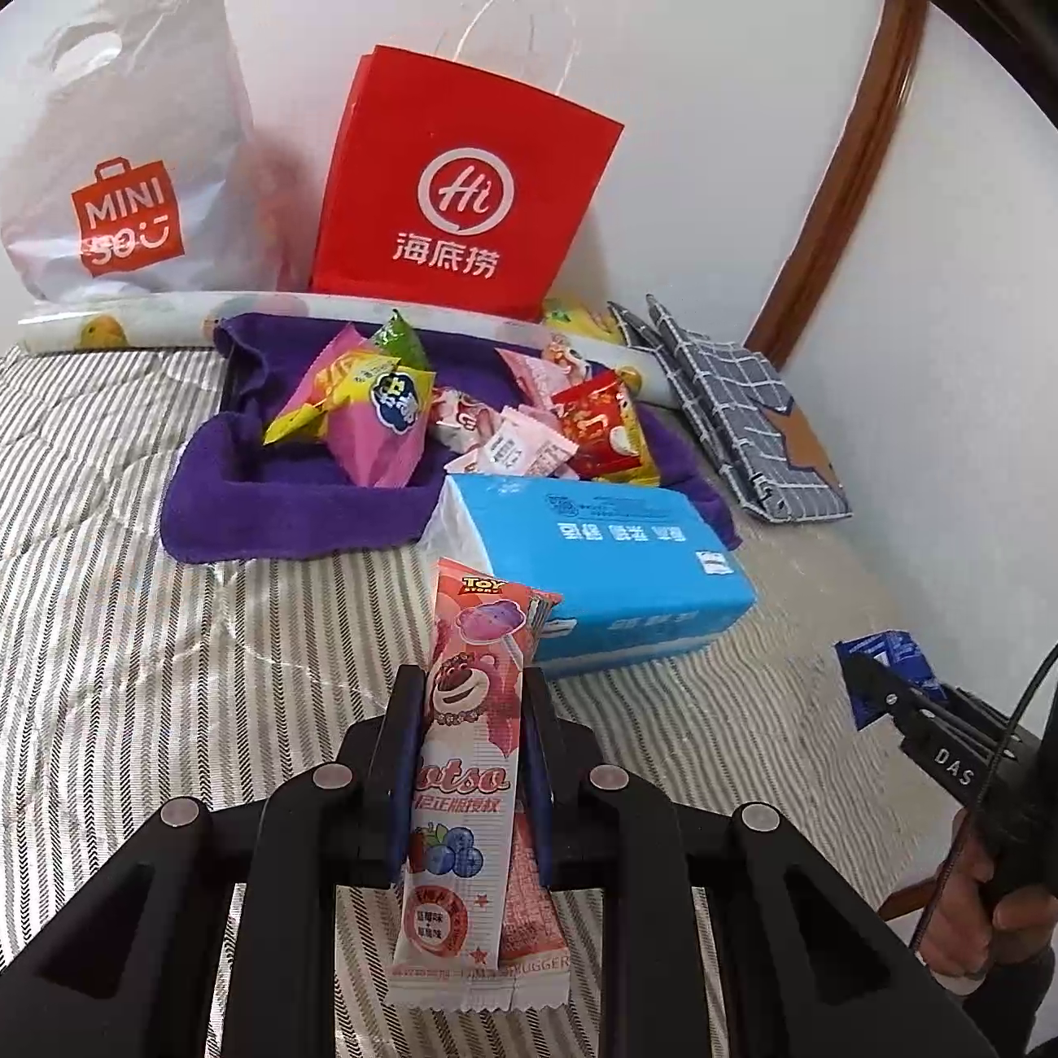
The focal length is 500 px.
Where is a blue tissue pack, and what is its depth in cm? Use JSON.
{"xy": [648, 582], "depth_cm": 21.0}
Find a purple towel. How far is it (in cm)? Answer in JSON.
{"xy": [241, 497], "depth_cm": 20.2}
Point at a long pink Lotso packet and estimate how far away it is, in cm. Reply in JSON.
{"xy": [485, 773], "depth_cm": 9.4}
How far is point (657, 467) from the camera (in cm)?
37.3
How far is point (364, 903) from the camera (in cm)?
13.9
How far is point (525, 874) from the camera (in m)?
0.085
